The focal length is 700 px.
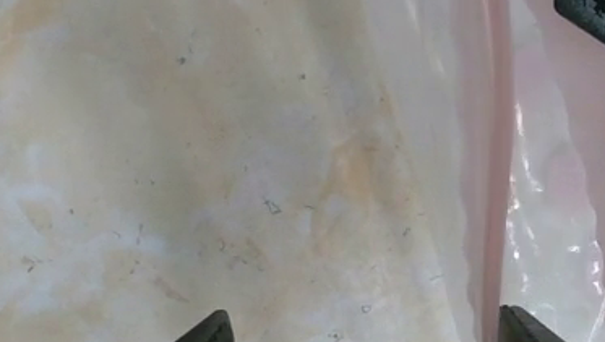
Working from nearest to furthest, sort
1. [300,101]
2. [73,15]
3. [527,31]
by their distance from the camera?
[73,15] < [300,101] < [527,31]

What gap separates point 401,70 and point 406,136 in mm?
21

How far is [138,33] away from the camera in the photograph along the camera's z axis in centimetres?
20.1

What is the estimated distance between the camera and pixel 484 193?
0.240m

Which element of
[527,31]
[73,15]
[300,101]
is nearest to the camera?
[73,15]

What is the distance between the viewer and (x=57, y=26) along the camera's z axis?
0.636 ft

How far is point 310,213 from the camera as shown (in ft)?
0.719

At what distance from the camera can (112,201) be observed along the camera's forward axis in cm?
19.9

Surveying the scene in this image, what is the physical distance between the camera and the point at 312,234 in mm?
219

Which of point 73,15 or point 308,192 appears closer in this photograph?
point 73,15

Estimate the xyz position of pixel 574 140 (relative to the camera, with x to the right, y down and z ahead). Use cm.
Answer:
(10.1, -1.1, 25.2)

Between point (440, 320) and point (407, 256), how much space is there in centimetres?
2.6

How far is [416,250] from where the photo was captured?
0.232 m

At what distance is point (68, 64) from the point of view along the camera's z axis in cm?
19.5

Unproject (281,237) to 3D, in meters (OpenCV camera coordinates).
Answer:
(-0.006, 0.021, 0.216)

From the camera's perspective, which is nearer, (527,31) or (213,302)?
(213,302)

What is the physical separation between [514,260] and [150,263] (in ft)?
0.417

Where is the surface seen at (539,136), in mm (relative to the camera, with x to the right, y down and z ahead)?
(85, -12, 247)

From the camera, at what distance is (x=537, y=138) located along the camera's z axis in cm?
24.7

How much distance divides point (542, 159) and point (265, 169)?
10.3 centimetres

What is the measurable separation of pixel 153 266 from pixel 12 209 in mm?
40

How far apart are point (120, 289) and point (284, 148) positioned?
0.063 meters

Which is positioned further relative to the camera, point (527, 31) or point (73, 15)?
point (527, 31)
